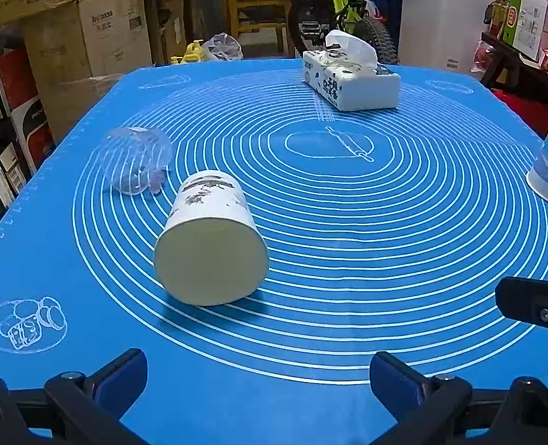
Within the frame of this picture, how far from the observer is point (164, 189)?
0.331 meters

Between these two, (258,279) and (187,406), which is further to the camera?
(258,279)

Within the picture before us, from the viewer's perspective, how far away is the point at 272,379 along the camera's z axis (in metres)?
0.191

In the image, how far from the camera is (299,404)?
0.180 m

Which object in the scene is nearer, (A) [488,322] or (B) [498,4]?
(A) [488,322]

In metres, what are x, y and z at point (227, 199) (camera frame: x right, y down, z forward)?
(-0.027, -0.014, 0.221)

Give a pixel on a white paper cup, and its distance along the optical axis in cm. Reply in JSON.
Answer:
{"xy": [210, 242], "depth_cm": 20.3}

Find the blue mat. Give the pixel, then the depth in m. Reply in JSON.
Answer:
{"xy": [361, 314], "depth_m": 0.224}

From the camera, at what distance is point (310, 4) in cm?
151.2

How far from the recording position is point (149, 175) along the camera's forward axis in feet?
1.074

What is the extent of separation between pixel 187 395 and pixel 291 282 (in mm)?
100

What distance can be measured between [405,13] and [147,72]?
1.646 m

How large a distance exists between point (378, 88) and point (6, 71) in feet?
3.451

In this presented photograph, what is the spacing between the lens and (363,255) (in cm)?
26.3

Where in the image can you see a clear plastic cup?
(134, 164)

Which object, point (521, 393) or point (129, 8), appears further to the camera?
point (129, 8)

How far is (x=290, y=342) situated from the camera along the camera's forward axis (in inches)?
8.23

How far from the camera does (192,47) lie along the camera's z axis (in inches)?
64.93

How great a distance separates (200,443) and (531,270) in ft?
0.877

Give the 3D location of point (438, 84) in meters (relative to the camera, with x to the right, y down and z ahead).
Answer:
(0.278, -0.240, 0.566)
